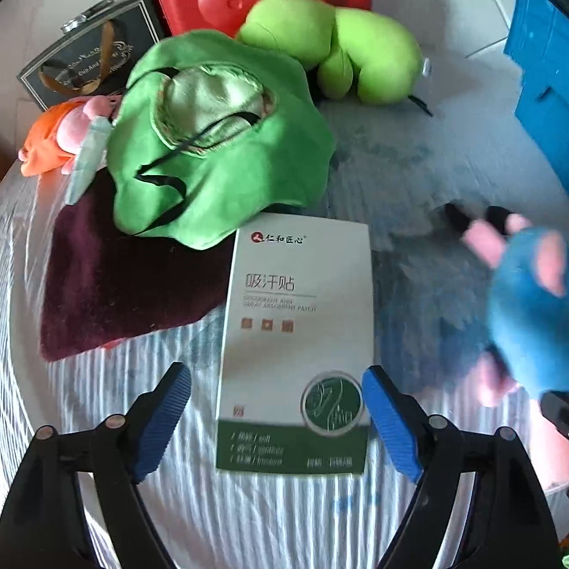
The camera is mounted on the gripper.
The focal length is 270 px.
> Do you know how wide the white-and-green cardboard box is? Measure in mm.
70 millimetres
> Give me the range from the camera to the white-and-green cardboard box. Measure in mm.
119 millimetres
